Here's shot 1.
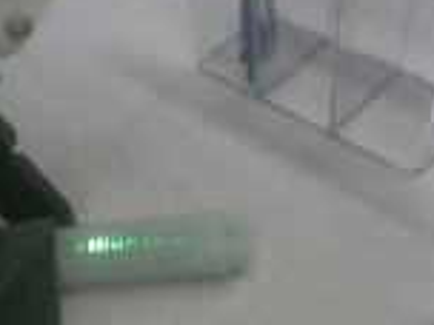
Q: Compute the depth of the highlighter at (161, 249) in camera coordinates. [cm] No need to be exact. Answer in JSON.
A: {"value_cm": 23}
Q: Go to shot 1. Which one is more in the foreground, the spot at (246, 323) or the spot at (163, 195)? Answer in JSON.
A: {"value": "spot at (246, 323)"}
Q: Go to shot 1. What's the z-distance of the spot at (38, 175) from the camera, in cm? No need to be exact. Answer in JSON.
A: {"value_cm": 23}
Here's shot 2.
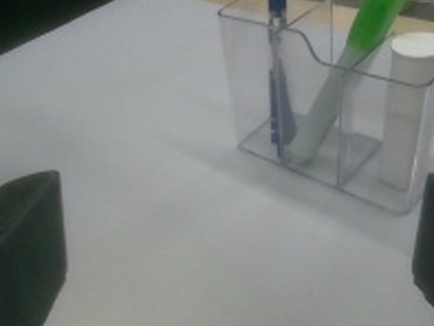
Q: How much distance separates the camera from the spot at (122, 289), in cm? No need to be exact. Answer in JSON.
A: {"value_cm": 26}
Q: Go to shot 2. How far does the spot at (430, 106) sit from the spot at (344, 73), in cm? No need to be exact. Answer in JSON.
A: {"value_cm": 4}
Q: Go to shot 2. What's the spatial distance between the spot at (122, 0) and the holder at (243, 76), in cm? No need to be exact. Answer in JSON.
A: {"value_cm": 38}
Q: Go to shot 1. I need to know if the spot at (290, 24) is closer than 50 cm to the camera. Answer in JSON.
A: {"value": true}
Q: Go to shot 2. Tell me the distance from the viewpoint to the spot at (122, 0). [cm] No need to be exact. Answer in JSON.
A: {"value_cm": 61}
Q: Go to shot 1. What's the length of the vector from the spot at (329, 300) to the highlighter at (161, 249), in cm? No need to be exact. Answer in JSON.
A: {"value_cm": 6}
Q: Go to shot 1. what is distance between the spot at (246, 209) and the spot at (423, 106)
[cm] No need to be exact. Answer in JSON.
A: {"value_cm": 8}
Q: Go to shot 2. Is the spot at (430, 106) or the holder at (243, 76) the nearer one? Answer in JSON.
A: {"value": "spot at (430, 106)"}
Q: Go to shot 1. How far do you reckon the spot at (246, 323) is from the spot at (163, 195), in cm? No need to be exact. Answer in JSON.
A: {"value_cm": 7}
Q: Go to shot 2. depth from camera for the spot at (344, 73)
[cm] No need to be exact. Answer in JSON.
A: {"value_cm": 25}
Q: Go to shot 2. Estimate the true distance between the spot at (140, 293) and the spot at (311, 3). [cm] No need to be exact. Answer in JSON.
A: {"value_cm": 20}
